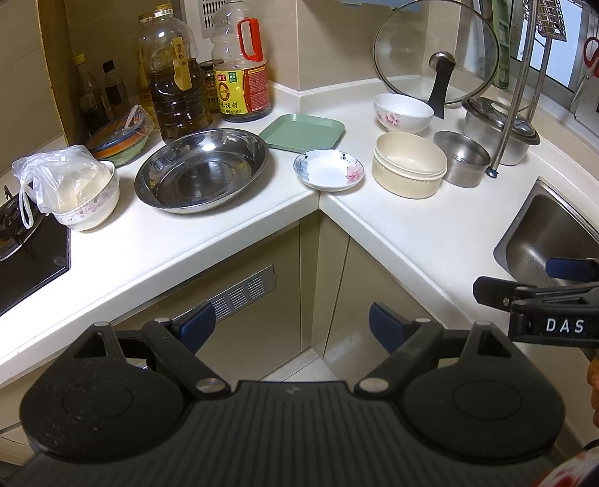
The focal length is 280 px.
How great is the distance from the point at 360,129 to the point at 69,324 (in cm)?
58.5

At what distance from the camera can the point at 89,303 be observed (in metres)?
0.273

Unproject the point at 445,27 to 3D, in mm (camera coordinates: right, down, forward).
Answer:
(429, -602, 522)

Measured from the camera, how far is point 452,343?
84mm

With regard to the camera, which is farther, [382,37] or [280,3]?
[382,37]

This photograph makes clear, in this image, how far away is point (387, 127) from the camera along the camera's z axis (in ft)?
1.593

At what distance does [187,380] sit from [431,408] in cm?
5.9

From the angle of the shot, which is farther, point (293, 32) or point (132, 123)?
point (132, 123)

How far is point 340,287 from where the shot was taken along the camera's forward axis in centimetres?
52.4

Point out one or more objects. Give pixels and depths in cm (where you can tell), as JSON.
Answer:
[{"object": "green square plate", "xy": [302, 132], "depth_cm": 50.0}, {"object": "steel bowl", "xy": [461, 157]}, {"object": "wide steel plate", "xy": [202, 171], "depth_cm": 40.6}, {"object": "bagged bowl", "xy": [75, 195], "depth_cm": 30.0}, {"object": "stove", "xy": [23, 255]}, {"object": "white flowered bowl", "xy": [403, 112]}]

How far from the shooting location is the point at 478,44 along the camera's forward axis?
493mm

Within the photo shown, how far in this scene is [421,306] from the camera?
326mm

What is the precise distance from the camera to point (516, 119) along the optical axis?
400 mm

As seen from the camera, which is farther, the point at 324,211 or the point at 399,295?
the point at 324,211

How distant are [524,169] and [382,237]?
46.6 cm

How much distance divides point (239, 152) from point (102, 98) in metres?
0.409

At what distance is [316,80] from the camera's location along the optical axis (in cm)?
51.7

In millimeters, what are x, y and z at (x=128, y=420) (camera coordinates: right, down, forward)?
(-35, 38, 43)
